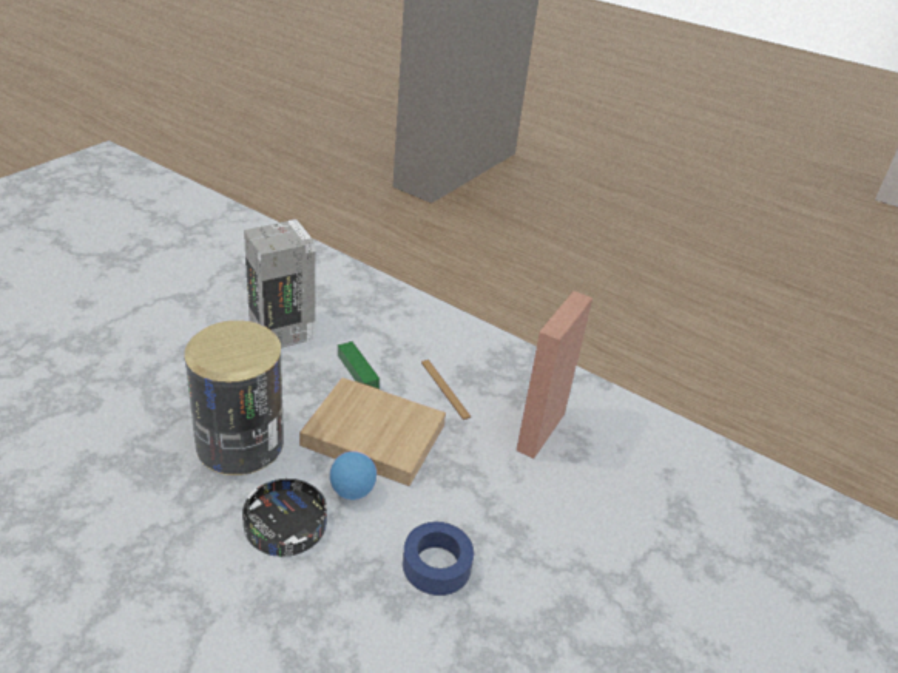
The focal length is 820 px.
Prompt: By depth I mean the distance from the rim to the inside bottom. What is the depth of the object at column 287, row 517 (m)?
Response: ~0.01m.

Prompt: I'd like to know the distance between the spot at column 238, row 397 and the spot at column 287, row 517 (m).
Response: ~0.10m.

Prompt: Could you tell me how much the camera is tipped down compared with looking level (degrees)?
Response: ~37 deg.

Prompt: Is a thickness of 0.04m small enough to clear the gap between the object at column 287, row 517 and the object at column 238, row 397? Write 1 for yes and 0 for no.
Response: 0

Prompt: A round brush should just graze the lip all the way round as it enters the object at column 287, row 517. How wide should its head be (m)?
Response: ~0.06m.

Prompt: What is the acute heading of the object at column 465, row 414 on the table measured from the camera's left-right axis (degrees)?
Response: ~62 deg.

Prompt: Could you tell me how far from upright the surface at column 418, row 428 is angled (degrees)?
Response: ~90 deg.

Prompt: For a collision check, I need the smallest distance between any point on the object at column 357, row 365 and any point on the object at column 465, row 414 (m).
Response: ~0.05m.

